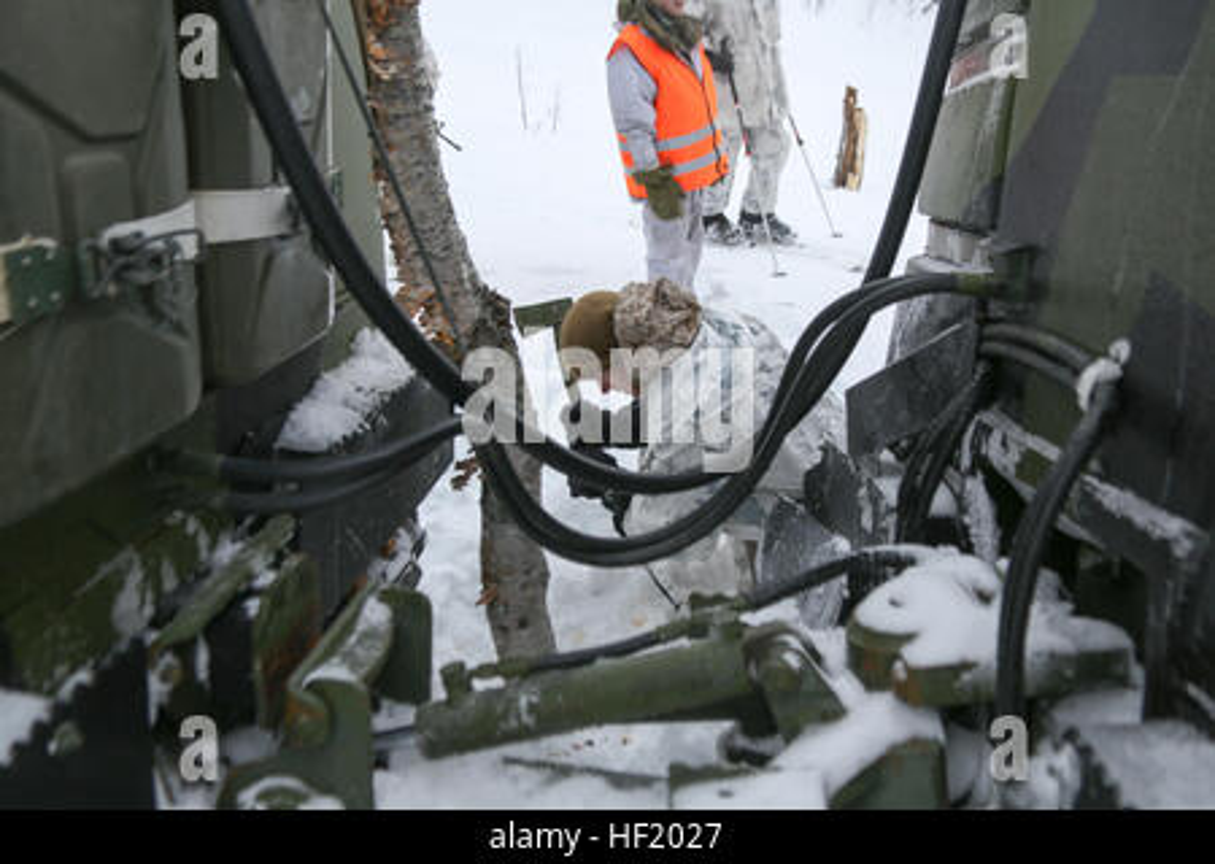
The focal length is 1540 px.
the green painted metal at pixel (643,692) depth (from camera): 1.86 m
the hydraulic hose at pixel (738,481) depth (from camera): 2.17 m
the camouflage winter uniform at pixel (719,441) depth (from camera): 3.12 m
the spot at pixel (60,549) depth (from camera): 1.86 m
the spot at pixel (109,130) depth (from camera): 1.78 m
